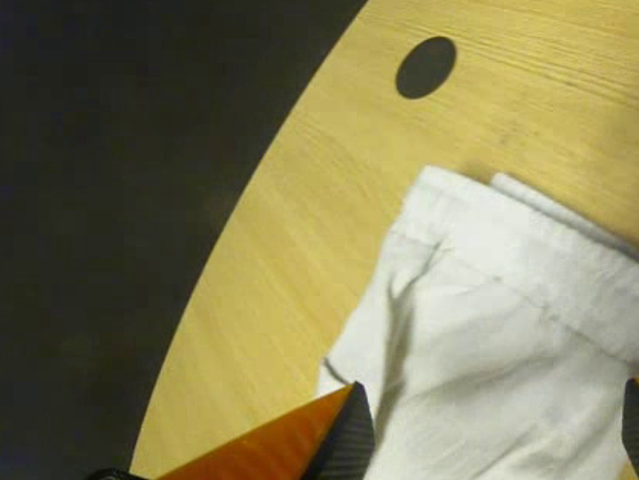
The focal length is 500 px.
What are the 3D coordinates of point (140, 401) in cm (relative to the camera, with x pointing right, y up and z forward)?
(-25.0, -23.6, 58.9)

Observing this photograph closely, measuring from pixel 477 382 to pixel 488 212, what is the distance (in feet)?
0.310

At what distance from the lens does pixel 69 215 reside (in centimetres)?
40.9

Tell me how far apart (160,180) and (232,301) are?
0.141m

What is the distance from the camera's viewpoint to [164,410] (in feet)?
1.808

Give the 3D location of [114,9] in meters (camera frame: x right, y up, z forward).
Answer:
(-0.185, 0.196, 0.339)

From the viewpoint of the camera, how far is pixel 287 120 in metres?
0.477

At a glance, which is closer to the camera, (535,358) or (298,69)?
(535,358)

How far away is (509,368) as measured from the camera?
0.209 metres

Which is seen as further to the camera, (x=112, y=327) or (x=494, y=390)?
(x=112, y=327)

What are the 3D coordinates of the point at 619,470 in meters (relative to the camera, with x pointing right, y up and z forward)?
(0.111, -0.114, 0.154)

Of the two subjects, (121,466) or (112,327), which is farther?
(121,466)

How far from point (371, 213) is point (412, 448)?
0.576 feet

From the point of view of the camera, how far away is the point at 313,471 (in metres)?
0.106

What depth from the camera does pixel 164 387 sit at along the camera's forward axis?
1.844 feet

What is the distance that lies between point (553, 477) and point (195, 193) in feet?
1.343

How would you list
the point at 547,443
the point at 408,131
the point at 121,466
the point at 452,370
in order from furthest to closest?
the point at 121,466 → the point at 408,131 → the point at 452,370 → the point at 547,443

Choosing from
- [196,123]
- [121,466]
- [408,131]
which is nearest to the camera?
[408,131]

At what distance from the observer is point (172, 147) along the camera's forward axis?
43.4 centimetres

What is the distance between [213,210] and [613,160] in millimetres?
391

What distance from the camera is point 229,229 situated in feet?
1.658

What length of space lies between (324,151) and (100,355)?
0.364 meters

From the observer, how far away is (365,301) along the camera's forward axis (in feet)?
0.829
